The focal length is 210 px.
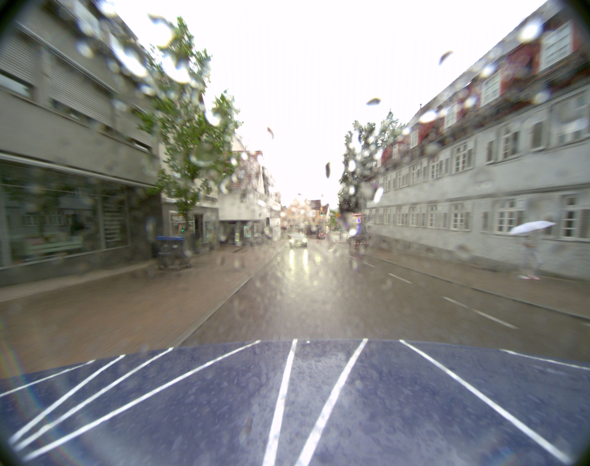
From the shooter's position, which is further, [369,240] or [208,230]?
[369,240]

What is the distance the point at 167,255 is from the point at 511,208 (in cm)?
1331

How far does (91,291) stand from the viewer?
563cm

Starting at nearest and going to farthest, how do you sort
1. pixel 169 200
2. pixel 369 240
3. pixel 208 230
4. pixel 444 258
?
pixel 169 200 → pixel 444 258 → pixel 208 230 → pixel 369 240

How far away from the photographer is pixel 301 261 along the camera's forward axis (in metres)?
11.8

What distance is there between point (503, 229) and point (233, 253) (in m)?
14.7

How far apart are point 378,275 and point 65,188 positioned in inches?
489

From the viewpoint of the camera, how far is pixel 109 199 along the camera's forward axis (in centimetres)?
866

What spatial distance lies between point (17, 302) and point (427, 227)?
1686 centimetres

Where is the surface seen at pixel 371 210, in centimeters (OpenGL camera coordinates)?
(832, 271, -2283)

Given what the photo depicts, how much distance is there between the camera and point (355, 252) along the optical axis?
1746 centimetres

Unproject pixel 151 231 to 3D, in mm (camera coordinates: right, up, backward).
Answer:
(-6713, 197, -9614)

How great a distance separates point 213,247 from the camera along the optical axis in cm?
1475

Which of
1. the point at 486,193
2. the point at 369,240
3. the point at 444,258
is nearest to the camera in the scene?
the point at 486,193

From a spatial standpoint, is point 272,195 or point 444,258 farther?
point 272,195

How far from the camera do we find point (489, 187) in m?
8.77

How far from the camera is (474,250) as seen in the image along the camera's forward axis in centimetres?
955

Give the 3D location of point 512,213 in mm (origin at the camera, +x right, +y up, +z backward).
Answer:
(8317, 848, -7975)

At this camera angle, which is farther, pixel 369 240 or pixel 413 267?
pixel 369 240

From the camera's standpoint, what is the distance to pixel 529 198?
7.28 metres

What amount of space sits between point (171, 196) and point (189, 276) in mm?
3505

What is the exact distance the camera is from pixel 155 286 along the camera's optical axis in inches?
246

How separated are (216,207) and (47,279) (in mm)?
10801
